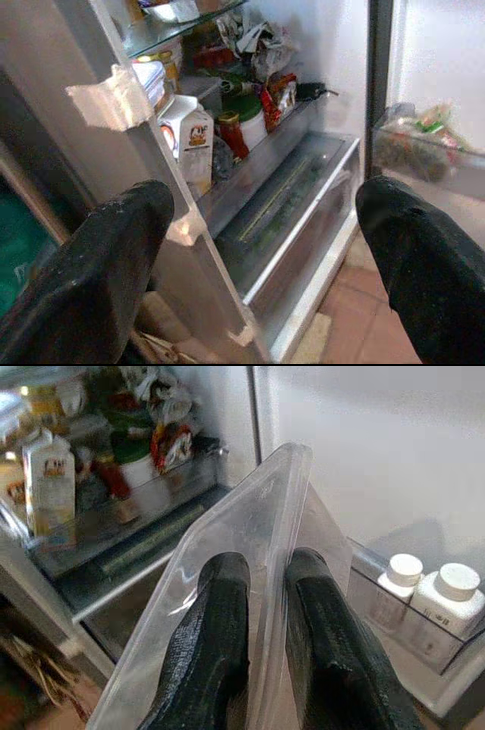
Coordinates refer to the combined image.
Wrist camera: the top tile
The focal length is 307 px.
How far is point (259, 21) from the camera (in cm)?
69.5
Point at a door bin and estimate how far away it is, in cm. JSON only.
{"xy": [424, 148], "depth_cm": 62.7}
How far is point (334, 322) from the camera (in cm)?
81.2
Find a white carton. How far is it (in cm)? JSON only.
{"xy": [190, 139], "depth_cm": 49.7}
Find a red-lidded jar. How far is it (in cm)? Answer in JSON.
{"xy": [231, 133], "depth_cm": 60.0}
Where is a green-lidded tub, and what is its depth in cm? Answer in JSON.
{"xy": [250, 125], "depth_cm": 62.9}
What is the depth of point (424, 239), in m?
0.066
